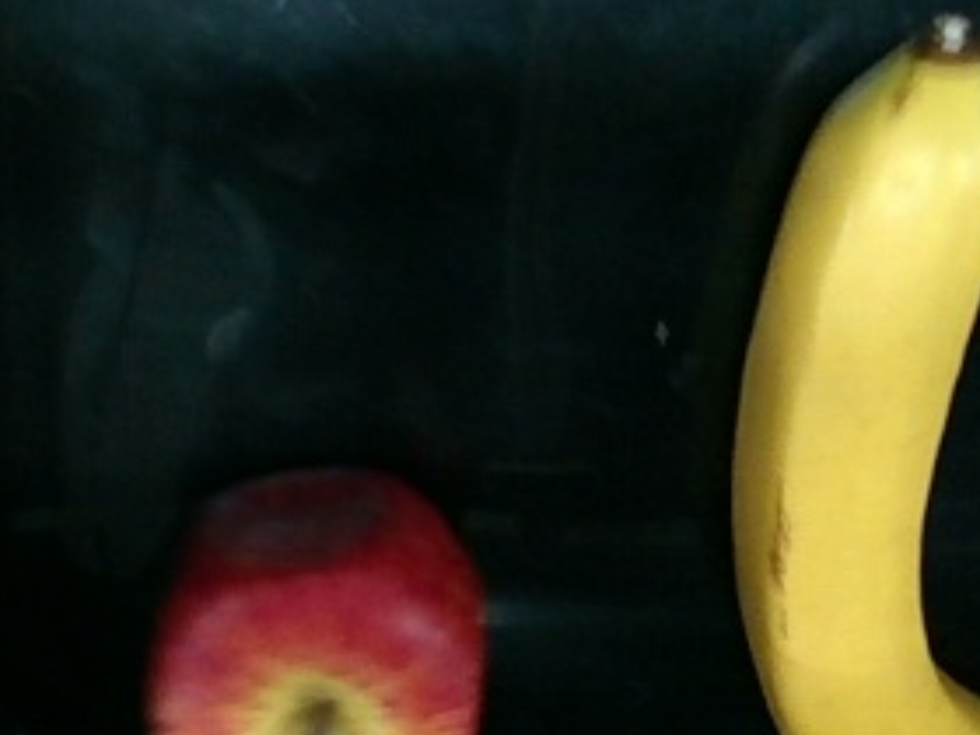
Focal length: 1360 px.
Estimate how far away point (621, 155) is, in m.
0.283
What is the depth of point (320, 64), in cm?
27.8
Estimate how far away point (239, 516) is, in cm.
27.9
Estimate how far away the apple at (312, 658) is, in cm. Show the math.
Real span ≈ 6.4 cm
Endpoints: (152, 658), (484, 658)
Span in pixels = 484 - 152 = 332 px
Distance = focal length · real span / span in pixels = 1360 · 6.4 / 332 = 26.2 cm
